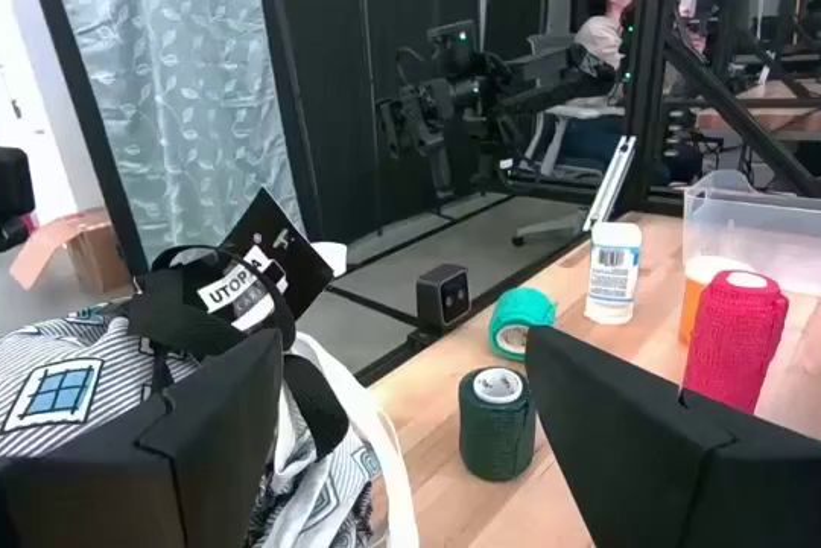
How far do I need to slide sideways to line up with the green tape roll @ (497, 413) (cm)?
6.2 to the right
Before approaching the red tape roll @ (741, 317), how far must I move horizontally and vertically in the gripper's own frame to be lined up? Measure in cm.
19.2 to the right, 6.1 down
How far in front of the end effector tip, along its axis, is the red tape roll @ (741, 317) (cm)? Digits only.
14.5
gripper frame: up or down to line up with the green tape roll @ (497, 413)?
down
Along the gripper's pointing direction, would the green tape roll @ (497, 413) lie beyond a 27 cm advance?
no
